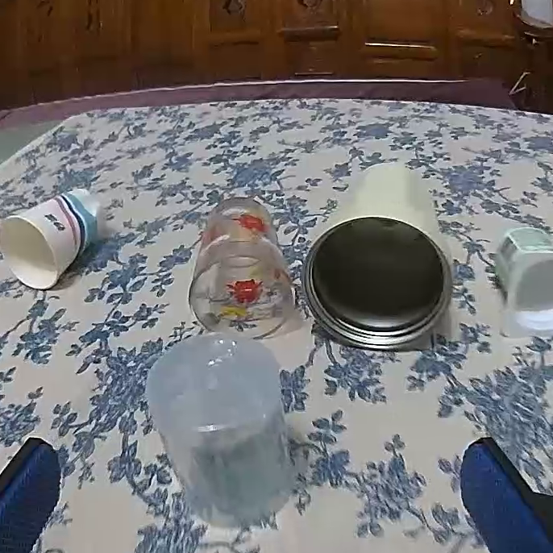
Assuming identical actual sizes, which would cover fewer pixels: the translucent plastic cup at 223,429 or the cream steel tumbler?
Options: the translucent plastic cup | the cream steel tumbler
the cream steel tumbler
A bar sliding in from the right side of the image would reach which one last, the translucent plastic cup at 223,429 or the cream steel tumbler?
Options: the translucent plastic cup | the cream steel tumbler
the translucent plastic cup
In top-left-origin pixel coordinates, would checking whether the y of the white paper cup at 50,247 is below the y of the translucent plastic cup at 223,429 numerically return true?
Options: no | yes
yes
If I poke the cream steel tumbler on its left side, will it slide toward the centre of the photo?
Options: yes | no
no
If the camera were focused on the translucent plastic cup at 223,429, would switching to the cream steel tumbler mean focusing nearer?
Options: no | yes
no
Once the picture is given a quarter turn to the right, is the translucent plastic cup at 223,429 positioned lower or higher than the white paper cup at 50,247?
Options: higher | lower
lower
